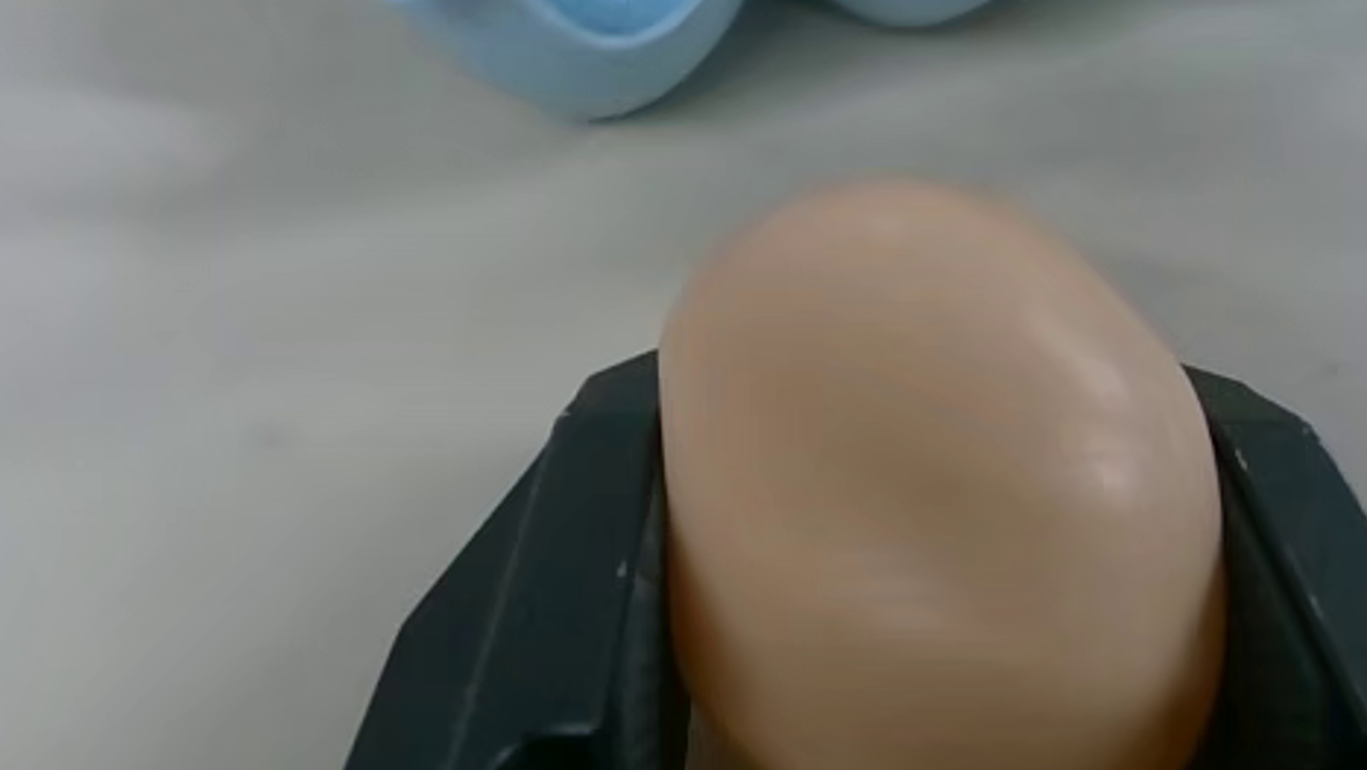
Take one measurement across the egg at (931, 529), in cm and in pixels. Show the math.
Actual span ≈ 3.4 cm
Edge pixels: (672, 540), (1219, 517)
Span in pixels = √((1219 - 672)² + (540 - 517)²) = 547 px
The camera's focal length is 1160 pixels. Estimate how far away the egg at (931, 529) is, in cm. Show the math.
Depth = focal length · actual span / span in pixels = 1160 · 3.4 / 547 = 7.2 cm
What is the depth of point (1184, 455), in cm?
7.2
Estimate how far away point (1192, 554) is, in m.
0.07
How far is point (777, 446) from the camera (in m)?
0.07
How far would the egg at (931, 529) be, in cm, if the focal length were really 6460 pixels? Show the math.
Depth = focal length · actual span / span in pixels = 6460 · 3.4 / 547 = 40.2 cm
